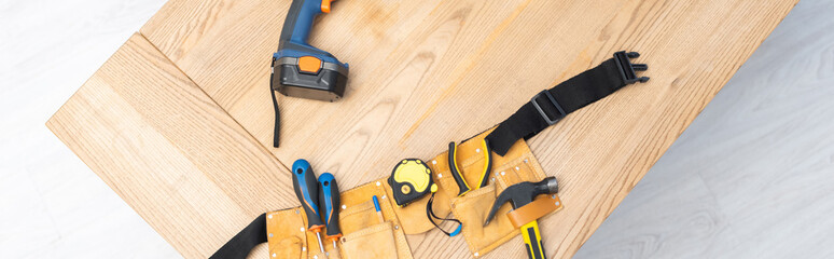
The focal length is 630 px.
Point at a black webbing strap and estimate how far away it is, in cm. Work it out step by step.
Position in the image: (566, 100)
Endpoints: (490, 141), (639, 55)
Size in the image = √((639 − 490)² + (141 − 55)²) = 172 px
Real size ≈ 27.0 cm
Depth = focal length × real size ÷ size in the image = 630 × 27.0 ÷ 172 = 98.9 cm
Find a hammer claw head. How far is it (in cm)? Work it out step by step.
Position in the image: (522, 194)
Endpoints: (484, 221), (555, 179)
Size in the image = √((555 − 484)² + (221 − 179)²) = 82 px
Real size ≈ 12.4 cm
Depth = focal length × real size ÷ size in the image = 630 × 12.4 ÷ 82 = 95.3 cm
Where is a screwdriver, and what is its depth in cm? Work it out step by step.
Position in the image: (307, 195)
Endpoints: (299, 160), (322, 253)
Size in the image = √((322 − 299)² + (253 − 160)²) = 96 px
Real size ≈ 14.3 cm
Depth = focal length × real size ÷ size in the image = 630 × 14.3 ÷ 96 = 93.8 cm
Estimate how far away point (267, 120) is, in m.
1.00
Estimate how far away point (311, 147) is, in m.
0.99
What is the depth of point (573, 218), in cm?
95.4
